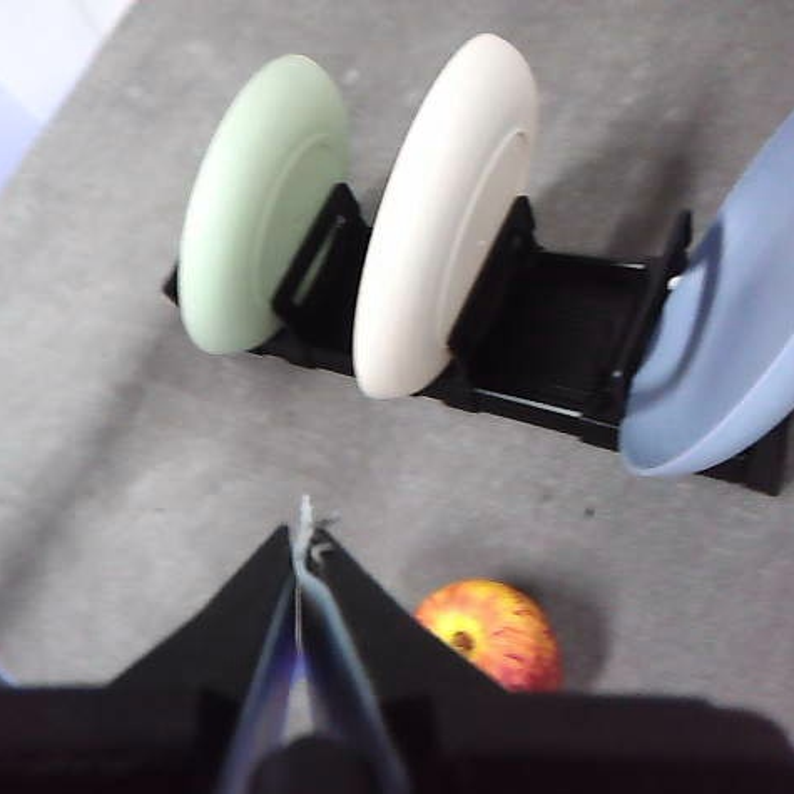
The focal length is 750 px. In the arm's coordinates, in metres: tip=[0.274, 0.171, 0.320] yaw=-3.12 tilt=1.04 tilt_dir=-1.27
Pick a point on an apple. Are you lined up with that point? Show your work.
Apple: at (487, 619)
Going straight down, the gripper lands at: (565, 789)
Gap right in the picture ≈ -0.015 m
Gap up in the picture ≈ 0.062 m
Picture right, in the arm's axes = (cos(yaw), sin(yaw)) = (cos(-3.12), sin(-3.12)) = (-1.000, -0.022)
Picture up, in the arm's axes = (-sin(yaw), cos(yaw)) = (0.022, -1.000)
Move = gap right * picture right + gap up * picture up = -0.015 * (-1.000, -0.022) + 0.062 * (0.022, -1.000) = (0.016, -0.062) m
Goal = tip + move = (0.274, 0.171) + (0.016, -0.062) = (0.290, 0.109) m
Distance to move = sqrt(0.016^2 + (-0.062)^2) = 0.064 m
Lined up (within 0.02 m)? 0.064 >= 0.02, so no
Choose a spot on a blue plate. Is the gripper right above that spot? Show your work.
Blue plate: at (736, 351)
Going straight down, the gripper lands at: (565, 789)
Gap right in the picture ≈ 0.123 m
Gap up in the picture ≈ 0.177 m
Picture right, in the arm's axes = (cos(yaw), sin(yaw)) = (cos(-3.12), sin(-3.12)) = (-1.000, -0.022)
Picture up, in the arm's axes = (-sin(yaw), cos(yaw)) = (0.022, -1.000)
Move = gap right * picture right + gap up * picture up = 0.123 * (-1.000, -0.022) + 0.177 * (0.022, -1.000) = (-0.119, -0.180) m
Goal = tip + move = (0.274, 0.171) + (-0.119, -0.180) = (0.155, -0.009) m
Distance to move = sqrt((-0.119)^2 + (-0.180)^2) = 0.216 m
Lined up (within 0.02 m)? 0.216 >= 0.02, so no
